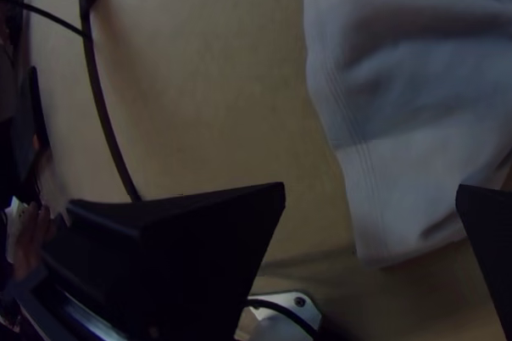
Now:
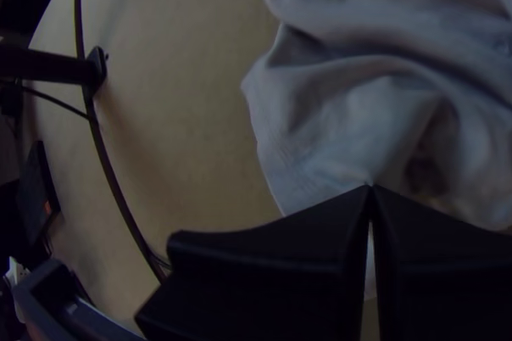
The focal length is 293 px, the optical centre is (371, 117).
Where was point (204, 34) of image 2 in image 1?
out of view
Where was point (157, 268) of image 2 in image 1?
hidden
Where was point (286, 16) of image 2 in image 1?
out of view
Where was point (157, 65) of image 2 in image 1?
out of view
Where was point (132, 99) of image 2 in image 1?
[136, 9]
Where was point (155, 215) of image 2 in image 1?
[150, 155]
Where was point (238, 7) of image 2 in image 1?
out of view
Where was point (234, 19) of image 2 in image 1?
out of view
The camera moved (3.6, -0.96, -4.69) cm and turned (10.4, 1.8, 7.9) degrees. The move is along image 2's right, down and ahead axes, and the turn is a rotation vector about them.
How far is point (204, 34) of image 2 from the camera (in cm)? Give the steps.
Same point in image 1: out of view, so can't triangulate
Estimated depth ~ 19.1 cm
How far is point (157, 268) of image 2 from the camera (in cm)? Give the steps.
Same point in image 1: hidden, so can't triangulate
Estimated depth ~ 19.4 cm
